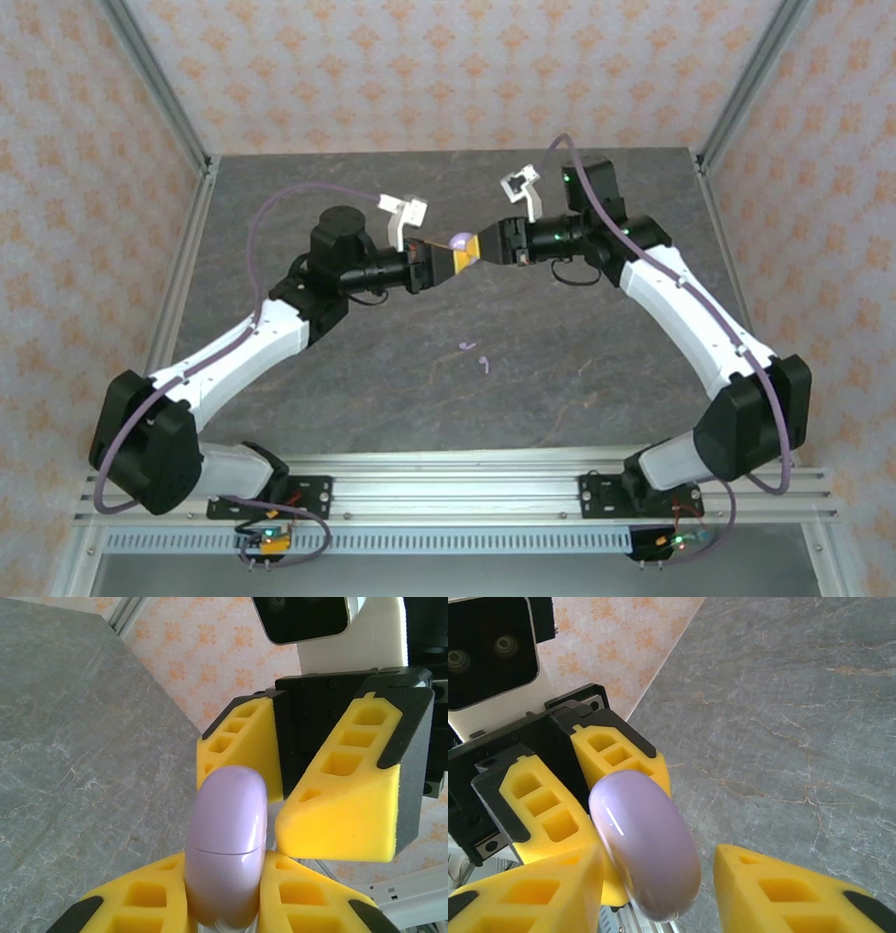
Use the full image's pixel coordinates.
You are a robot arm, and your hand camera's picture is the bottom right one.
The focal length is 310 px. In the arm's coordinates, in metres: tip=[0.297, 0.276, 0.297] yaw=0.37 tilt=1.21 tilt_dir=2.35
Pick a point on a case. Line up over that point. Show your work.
Case: at (643, 848)
Where the gripper would land: (658, 857)
Error right in the picture: about 0.010 m (as if seen from straight overhead; perspective puts the point's pixel left of the landing spot)
Error up in the picture: about -0.001 m
Picture right, in the arm's axes = (cos(yaw), sin(yaw)) = (cos(0.37), sin(0.37)) = (0.932, 0.362)
Picture up, in the arm's axes = (-sin(yaw), cos(yaw)) = (-0.362, 0.932)
Move = error right * picture right + error up * picture up = 0.010 * (0.932, 0.362) + (-0.001) * (-0.362, 0.932) = (0.010, 0.003) m
Target = tip + move = (0.297, 0.276) + (0.010, 0.003) = (0.307, 0.279) m
Length of the move = sqrt(0.010^2 + 0.003^2) = 0.010 m
Lined up to begin with (within 0.02 m)? 0.010 < 0.02, so yes
